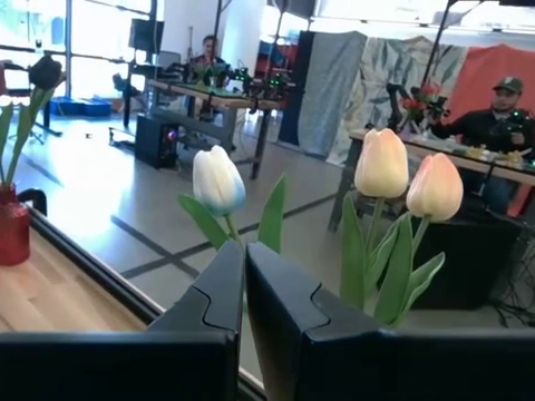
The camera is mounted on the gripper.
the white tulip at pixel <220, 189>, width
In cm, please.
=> Just about 3.0 cm.
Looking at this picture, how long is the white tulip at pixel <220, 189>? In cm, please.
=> Probably 4.3 cm.
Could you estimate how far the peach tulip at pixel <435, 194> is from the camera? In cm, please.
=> The peach tulip at pixel <435, 194> sits about 25.7 cm away.
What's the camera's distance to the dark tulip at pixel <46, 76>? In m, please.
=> I'd estimate 0.467 m.
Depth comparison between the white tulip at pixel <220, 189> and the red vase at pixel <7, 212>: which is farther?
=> The red vase is deeper.
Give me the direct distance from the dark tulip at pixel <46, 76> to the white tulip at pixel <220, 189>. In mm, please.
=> Straight line: 368 mm.
